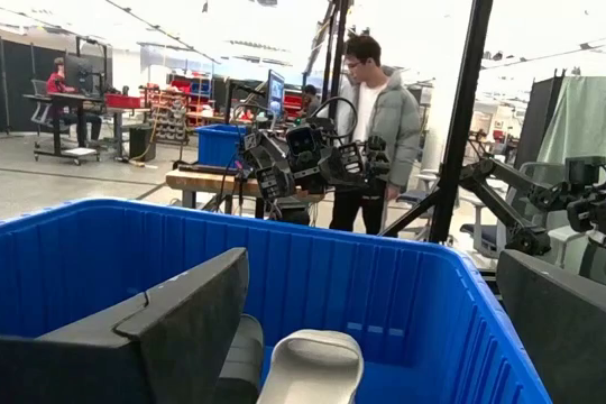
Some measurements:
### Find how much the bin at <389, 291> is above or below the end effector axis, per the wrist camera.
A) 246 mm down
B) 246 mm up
A

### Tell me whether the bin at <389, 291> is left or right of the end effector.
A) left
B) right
B

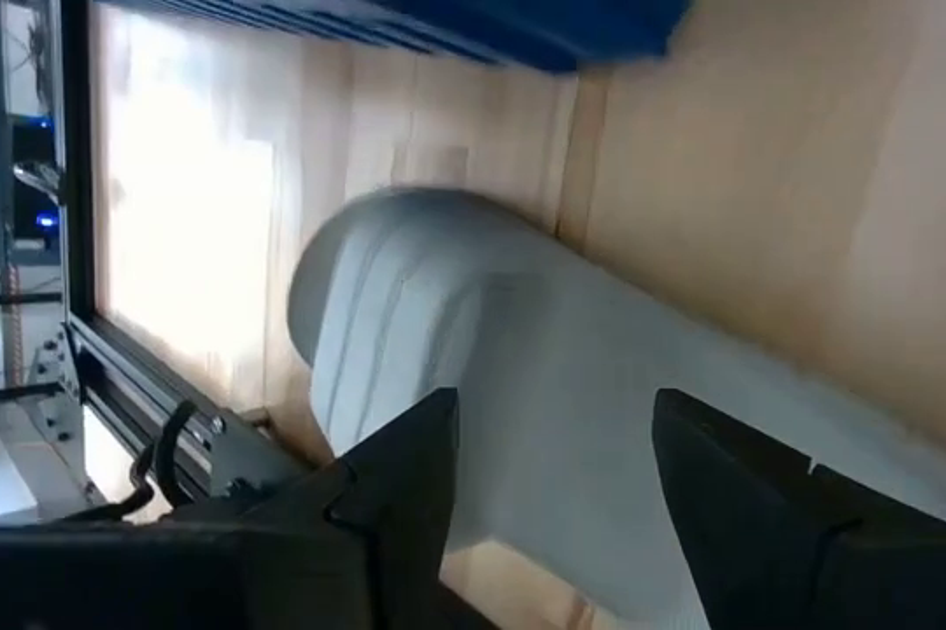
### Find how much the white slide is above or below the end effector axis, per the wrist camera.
7 mm up

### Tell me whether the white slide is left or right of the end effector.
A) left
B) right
A

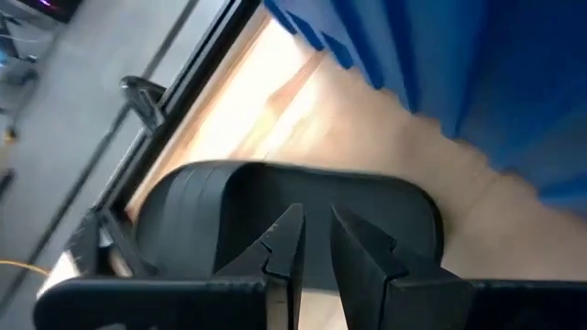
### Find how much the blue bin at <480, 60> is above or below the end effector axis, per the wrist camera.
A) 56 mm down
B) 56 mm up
B

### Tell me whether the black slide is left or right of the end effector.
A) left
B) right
A

